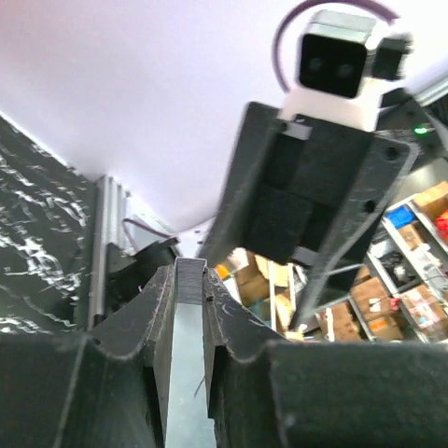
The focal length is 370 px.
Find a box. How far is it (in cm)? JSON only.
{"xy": [408, 232], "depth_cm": 363.3}
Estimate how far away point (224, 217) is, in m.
0.212
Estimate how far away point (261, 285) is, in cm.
287.0
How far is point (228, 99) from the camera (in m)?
0.759
